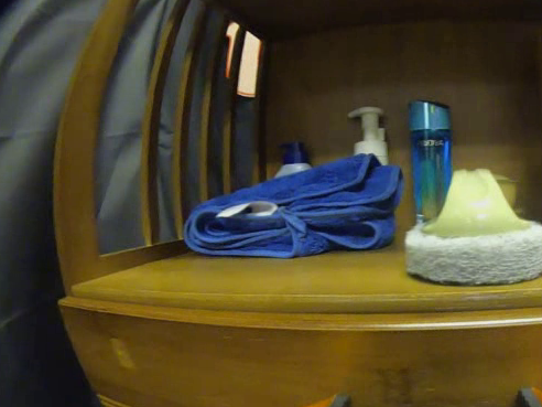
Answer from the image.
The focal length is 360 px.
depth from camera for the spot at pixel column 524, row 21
442 mm
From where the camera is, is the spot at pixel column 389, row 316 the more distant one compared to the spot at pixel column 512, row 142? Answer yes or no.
no
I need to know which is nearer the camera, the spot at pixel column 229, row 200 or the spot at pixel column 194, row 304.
the spot at pixel column 194, row 304
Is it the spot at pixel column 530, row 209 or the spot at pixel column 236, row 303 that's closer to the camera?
the spot at pixel column 236, row 303
